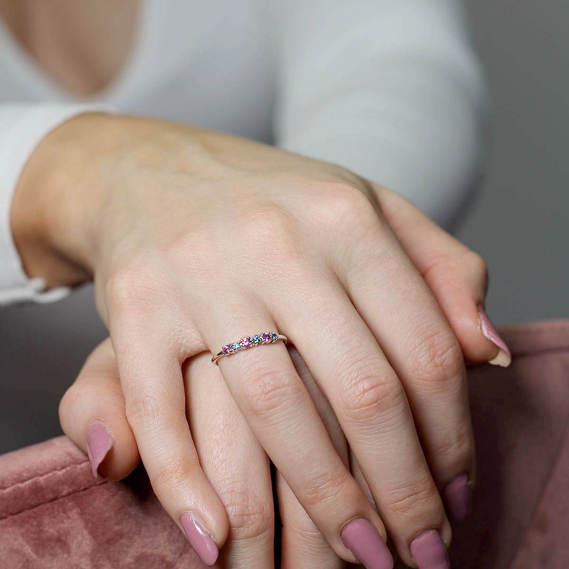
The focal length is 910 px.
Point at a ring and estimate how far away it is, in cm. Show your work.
Location: (249, 344)
Edges: (211, 358), (285, 335)
Apparent span = sqrt((285 - 211)^2 + (358 - 335)^2) = 77 px
Physical span ≈ 1.9 cm
Depth = focal length * physical span / apparent span = 910 * 1.9 / 77 = 22.5 cm
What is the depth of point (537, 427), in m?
0.26
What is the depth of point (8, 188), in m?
0.33
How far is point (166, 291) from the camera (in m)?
0.24
